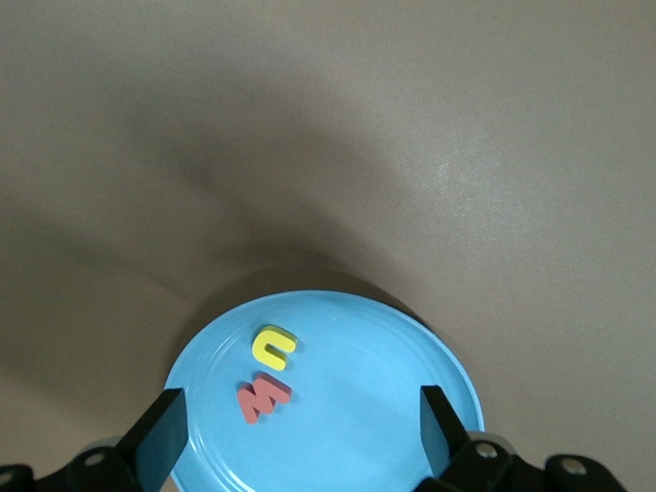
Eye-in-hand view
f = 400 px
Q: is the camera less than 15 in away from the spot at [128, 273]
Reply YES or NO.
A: YES.
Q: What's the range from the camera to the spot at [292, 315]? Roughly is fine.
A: 9 in.
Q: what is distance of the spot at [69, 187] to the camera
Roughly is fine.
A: 9 in.
